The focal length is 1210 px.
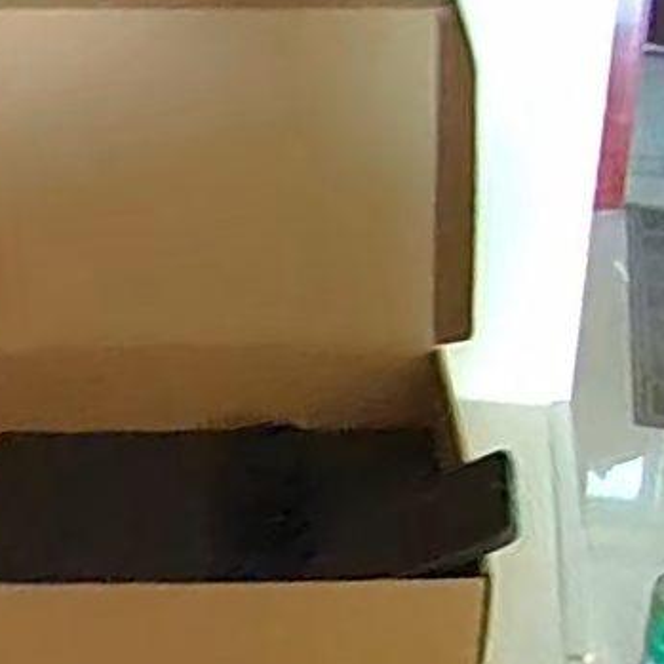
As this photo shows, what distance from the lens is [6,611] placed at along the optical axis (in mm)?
744

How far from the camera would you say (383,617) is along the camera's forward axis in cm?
73.8

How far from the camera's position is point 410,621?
734 mm

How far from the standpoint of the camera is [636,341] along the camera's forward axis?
2.092 m

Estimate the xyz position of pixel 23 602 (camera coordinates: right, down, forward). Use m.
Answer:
(-0.188, 0.164, 0.745)

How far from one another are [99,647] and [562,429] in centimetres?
41.3

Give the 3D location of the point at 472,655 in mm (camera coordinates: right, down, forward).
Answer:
(84, 192, 727)

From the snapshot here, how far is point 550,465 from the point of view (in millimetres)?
939

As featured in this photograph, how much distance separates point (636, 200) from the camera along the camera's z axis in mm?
2418

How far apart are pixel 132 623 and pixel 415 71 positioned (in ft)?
1.446

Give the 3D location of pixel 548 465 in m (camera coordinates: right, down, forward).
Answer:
(0.168, 0.102, 0.939)

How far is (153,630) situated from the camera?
0.752 metres

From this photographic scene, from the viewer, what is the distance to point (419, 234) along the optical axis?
927 mm

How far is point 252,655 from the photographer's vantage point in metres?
0.753

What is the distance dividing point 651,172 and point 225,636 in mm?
1899
